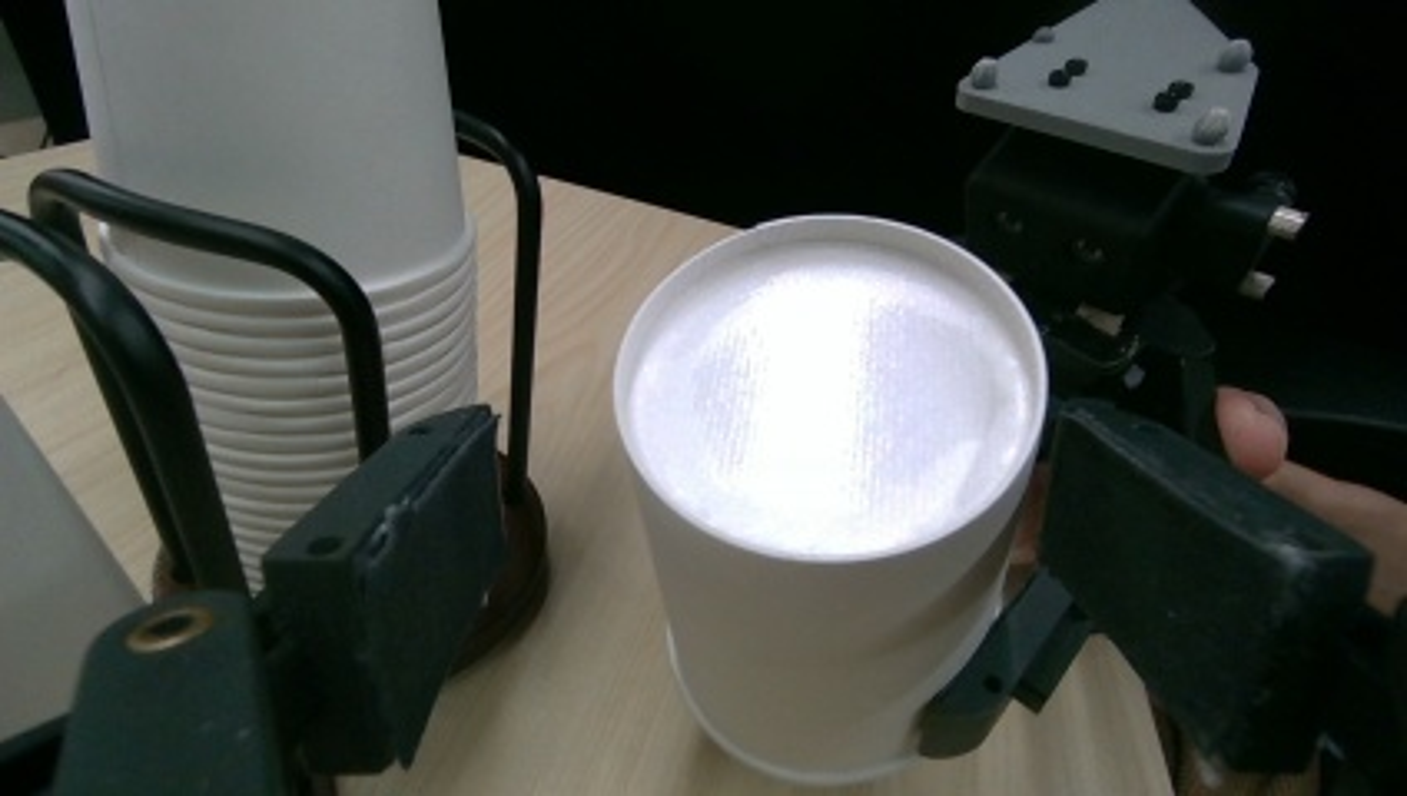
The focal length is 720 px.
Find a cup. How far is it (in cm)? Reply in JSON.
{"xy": [834, 359], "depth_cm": 10.0}
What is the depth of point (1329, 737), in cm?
6.1
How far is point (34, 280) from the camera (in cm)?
31.4
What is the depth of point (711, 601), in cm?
9.9
